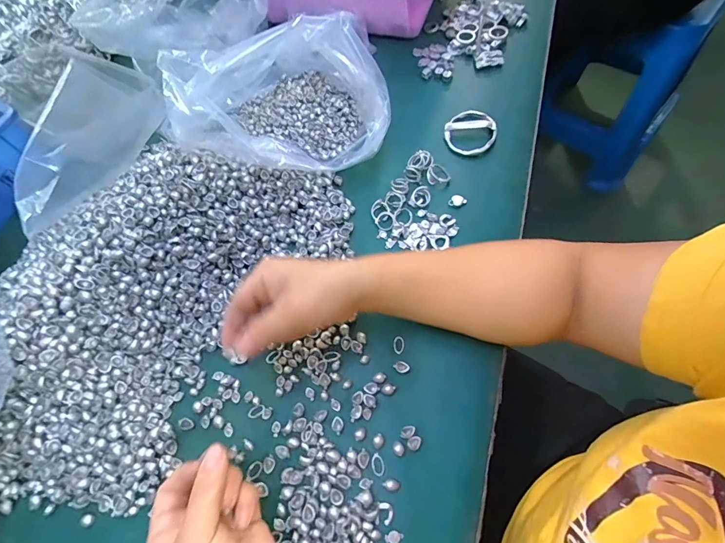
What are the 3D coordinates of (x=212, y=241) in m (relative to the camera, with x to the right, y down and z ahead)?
(-0.157, -0.032, 0.396)

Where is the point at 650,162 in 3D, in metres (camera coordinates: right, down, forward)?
(0.818, -0.311, 1.082)

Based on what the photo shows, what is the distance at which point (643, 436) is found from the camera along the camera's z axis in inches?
8.93

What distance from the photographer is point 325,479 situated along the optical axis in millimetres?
314

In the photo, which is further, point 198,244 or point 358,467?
point 198,244

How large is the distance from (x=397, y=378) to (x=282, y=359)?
111mm

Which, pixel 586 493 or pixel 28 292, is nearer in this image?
pixel 586 493

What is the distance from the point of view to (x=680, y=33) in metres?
0.736

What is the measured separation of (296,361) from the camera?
360 mm

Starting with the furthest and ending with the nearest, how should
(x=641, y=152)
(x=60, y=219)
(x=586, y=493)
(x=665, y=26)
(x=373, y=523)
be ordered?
(x=641, y=152) > (x=665, y=26) > (x=60, y=219) > (x=373, y=523) > (x=586, y=493)

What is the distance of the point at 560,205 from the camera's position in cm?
120.0

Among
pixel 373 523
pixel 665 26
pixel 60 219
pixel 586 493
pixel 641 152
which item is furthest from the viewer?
pixel 641 152

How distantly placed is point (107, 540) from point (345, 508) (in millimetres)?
204

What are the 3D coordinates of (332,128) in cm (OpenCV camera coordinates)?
(-3.6, -17.1, 45.5)

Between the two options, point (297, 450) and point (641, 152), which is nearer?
point (297, 450)

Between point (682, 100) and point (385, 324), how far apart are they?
1.129 m

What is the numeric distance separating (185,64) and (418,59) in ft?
0.993

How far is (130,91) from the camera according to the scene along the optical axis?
1.781ft

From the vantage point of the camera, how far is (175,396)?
0.359 metres

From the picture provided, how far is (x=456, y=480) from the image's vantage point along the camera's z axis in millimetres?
303

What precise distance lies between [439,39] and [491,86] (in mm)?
113

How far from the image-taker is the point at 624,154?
1056mm

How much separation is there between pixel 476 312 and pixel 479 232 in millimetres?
119
